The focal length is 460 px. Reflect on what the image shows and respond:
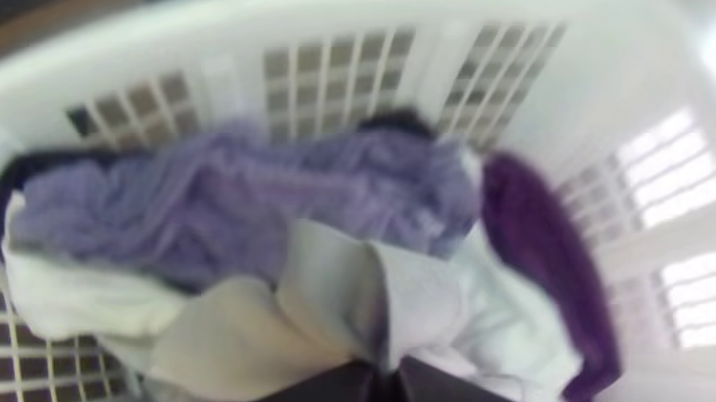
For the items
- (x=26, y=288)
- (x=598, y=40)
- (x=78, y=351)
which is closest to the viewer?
(x=26, y=288)

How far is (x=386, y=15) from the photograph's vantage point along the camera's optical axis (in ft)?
0.912

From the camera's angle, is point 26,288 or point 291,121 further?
point 291,121

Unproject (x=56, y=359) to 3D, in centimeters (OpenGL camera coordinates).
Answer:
(-20.9, -10.2, -25.5)

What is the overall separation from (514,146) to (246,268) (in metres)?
0.324

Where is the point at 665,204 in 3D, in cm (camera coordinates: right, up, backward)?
(27.2, 0.3, -34.6)

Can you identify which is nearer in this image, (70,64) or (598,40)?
(70,64)

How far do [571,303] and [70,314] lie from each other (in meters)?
0.434

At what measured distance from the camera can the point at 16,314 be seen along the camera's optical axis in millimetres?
220

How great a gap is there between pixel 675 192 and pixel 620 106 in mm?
94

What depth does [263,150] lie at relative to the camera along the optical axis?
0.929ft

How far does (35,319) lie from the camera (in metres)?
0.215

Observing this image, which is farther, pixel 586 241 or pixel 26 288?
pixel 586 241

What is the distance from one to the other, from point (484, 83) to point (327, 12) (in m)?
0.170

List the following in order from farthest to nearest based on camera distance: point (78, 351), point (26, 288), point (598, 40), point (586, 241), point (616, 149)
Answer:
1. point (586, 241)
2. point (616, 149)
3. point (598, 40)
4. point (78, 351)
5. point (26, 288)

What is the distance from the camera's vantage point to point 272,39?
0.878 ft

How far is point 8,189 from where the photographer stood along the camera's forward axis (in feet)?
0.725

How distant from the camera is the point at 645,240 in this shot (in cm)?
37.5

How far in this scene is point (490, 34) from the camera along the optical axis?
318mm

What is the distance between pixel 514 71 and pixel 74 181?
1.110 feet

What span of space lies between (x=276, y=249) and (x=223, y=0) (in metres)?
0.158

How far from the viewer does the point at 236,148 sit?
273mm

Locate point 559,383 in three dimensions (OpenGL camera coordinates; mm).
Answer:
(180, -161, -362)
